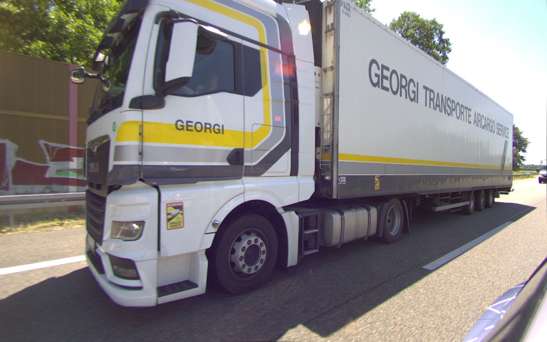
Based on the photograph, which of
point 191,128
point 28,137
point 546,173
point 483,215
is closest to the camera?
point 191,128

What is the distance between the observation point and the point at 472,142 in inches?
345

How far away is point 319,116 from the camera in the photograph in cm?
422

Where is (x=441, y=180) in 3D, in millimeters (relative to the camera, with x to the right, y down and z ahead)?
(4180, 300, 6903)

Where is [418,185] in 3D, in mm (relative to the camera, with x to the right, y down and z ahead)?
(3250, 373, 6164)

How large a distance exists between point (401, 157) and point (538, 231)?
4.10 meters

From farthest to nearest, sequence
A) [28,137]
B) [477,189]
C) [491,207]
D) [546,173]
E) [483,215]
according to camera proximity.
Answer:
1. [546,173]
2. [491,207]
3. [477,189]
4. [483,215]
5. [28,137]

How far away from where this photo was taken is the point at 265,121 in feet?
11.6

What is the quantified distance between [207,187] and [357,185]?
2663 mm

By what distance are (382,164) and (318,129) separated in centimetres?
175

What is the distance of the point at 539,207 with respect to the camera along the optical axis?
10.6 m

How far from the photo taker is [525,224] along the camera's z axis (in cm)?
752

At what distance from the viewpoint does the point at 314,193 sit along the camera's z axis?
4123 millimetres

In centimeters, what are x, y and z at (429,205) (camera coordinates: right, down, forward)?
(451, 104, 798)

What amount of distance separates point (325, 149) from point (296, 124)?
108cm

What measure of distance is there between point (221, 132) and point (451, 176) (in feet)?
22.9

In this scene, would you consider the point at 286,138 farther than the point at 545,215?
No

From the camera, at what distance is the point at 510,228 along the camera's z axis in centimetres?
701

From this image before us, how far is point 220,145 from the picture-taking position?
3118 mm

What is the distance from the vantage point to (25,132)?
816cm

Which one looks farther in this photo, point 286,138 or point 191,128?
point 286,138

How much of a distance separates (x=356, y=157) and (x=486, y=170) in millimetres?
8066
